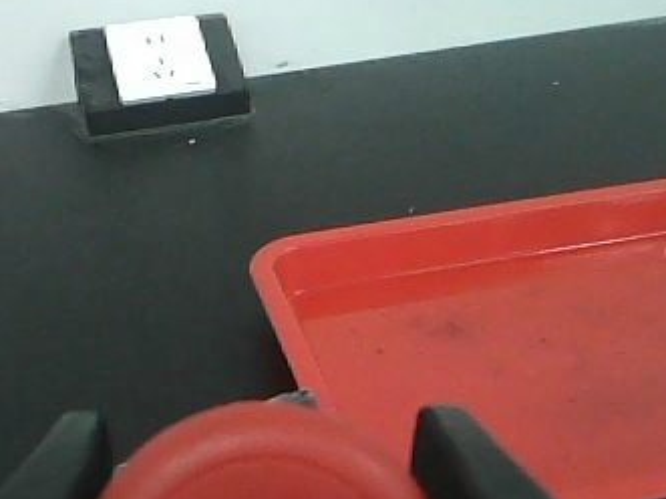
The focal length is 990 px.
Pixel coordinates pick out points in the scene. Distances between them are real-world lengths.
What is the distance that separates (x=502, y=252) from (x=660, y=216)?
0.114 meters

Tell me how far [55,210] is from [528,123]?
0.399m

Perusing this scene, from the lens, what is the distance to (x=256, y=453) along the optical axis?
0.100m

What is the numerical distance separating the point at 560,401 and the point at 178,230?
11.78 inches

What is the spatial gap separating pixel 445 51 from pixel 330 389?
1.820 ft

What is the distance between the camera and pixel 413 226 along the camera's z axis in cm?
63.8

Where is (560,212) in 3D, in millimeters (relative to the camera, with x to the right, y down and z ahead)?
(148, -24, 662)

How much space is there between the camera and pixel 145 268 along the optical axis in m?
0.659

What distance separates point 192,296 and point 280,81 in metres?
0.374

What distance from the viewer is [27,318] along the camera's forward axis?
0.610 metres

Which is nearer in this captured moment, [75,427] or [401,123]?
[75,427]

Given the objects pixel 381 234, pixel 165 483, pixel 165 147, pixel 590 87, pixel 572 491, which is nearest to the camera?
pixel 165 483

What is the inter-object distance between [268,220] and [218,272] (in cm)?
7.9

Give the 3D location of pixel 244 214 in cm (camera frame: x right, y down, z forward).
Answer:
(-6.4, -2.6, 72.3)

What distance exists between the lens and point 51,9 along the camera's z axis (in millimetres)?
869

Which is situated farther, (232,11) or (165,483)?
(232,11)

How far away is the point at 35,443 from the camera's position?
20.17 inches

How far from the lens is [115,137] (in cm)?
84.5

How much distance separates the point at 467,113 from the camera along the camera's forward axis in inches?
34.53

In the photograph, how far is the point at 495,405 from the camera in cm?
53.1

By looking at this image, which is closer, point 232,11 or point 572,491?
point 572,491

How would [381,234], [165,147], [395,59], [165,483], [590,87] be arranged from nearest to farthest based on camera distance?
[165,483]
[381,234]
[165,147]
[590,87]
[395,59]

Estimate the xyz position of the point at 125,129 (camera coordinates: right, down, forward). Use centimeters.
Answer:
(-17.9, -10.4, 84.8)
